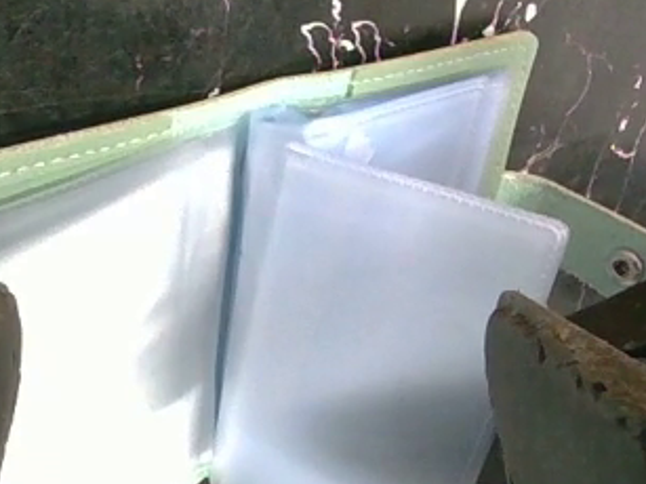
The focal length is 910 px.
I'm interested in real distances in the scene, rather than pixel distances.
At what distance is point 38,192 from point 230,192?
44mm

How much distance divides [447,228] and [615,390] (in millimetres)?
72

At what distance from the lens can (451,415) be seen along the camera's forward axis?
0.188 meters

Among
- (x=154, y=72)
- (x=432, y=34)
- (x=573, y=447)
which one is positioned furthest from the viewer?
(x=432, y=34)

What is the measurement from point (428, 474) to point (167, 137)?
0.090 meters

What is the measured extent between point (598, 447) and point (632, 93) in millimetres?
190

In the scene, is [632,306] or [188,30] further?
[632,306]

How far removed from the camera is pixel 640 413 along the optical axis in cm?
9.4

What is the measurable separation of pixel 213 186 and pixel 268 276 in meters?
0.024

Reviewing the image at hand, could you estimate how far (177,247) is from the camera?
181 millimetres

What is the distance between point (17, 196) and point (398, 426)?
9.2cm

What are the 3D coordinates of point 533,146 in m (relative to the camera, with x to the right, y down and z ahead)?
(0.057, -0.026, 0.252)

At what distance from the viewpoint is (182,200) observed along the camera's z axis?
0.176 metres

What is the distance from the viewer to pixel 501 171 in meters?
0.233

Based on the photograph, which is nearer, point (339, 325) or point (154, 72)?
point (154, 72)

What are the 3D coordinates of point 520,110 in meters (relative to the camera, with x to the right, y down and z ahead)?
(0.051, -0.034, 0.239)

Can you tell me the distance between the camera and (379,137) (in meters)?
0.190

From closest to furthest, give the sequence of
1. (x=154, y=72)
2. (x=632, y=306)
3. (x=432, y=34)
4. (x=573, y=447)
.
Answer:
(x=573, y=447), (x=154, y=72), (x=632, y=306), (x=432, y=34)

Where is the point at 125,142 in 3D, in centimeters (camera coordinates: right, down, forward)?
(-3.5, -1.8, 15.9)

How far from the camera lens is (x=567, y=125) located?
0.257m

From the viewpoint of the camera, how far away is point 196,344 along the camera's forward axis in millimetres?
202

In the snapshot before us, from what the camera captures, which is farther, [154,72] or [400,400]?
[400,400]

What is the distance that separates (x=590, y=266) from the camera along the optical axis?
232 mm
